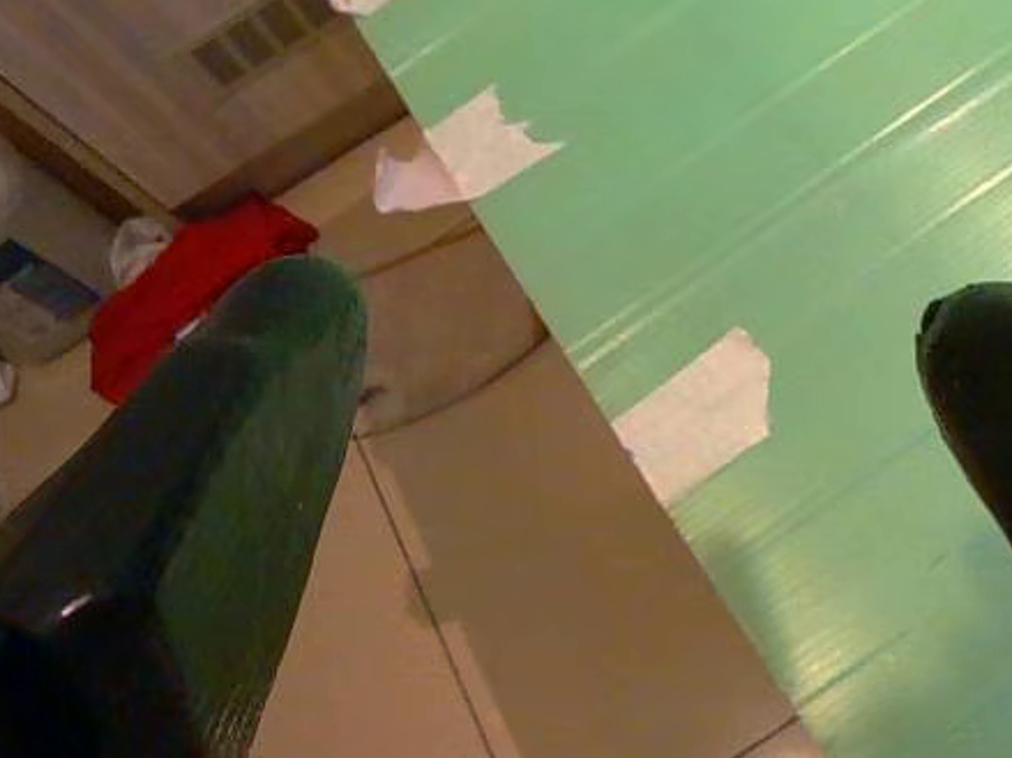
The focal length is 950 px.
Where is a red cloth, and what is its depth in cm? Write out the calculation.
Position in the image: (134, 328)
Endpoints: (93, 362), (282, 207)
Span in pixels = sqrt((282 - 93)^2 + (362 - 207)^2) = 244 px
Physical span ≈ 24.1 cm
Depth = focal length * physical span / span in pixels = 950 * 24.1 / 244 = 93.8 cm
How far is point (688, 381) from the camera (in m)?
0.278
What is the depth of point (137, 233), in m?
0.972
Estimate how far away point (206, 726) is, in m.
0.064
